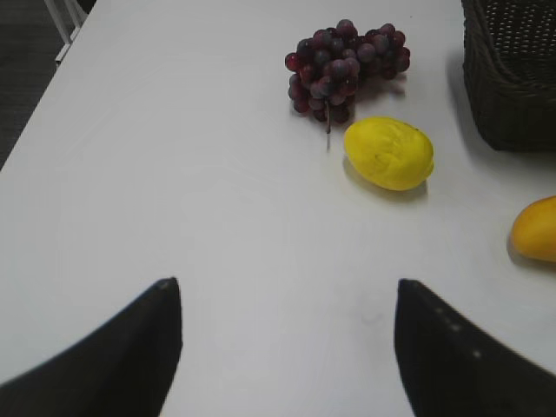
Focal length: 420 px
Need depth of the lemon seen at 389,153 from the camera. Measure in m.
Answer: 0.378 meters
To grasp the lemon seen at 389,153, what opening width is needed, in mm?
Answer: 86 millimeters
